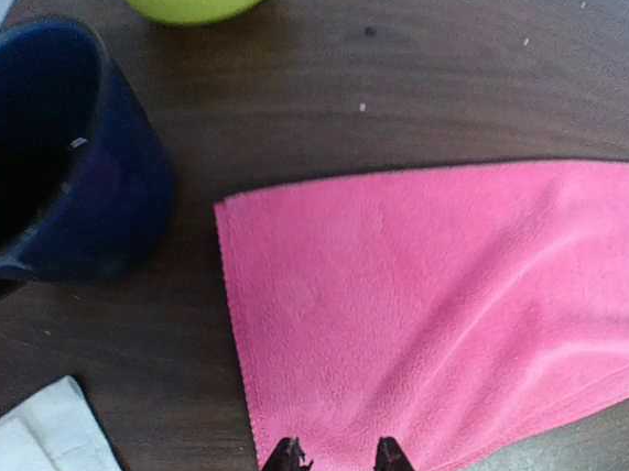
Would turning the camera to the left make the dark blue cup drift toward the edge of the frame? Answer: no
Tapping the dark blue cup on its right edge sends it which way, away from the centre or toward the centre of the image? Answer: away from the centre
